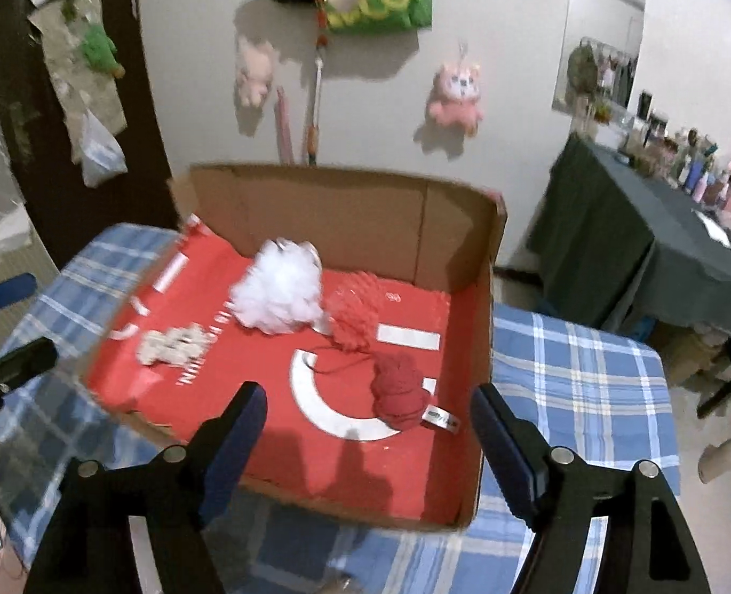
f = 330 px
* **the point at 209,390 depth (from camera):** 28.6 centimeters
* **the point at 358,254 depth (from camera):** 37.1 centimeters
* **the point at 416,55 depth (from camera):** 87.9 centimeters
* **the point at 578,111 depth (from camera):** 83.0 centimeters
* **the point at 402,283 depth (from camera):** 38.4 centimeters
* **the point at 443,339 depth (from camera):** 33.4 centimeters
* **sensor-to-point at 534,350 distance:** 32.3 centimeters
